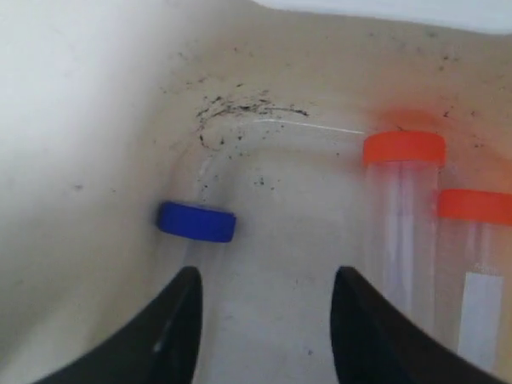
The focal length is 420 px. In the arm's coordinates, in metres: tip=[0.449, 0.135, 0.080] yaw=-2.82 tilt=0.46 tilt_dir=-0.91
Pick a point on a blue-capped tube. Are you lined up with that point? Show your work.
Blue-capped tube: pixel (196, 221)
Going straight down, the gripper lands at: (293, 265)
Offset right in the picture ≈ -0.044 m
Offset up in the picture ≈ 0.020 m
Picture right, in the arm's axes = (cos(yaw), sin(yaw)) = (cos(-2.82), sin(-2.82)) = (-0.949, -0.316)
Picture up, in the arm's axes = (-sin(yaw), cos(yaw)) = (0.316, -0.949)
Move = offset right × picture right + offset up × picture up = -0.044 × (-0.949, -0.316) + 0.020 × (0.316, -0.949) = (0.048, -0.005) m
New position = tip + move = (0.449, 0.135) + (0.048, -0.005) = (0.497, 0.130) m
Length of the move = √(0.048² + (-0.005)²) = 0.048 m
Lined up (within 0.02 m)? 0.048 ≥ 0.02, so no
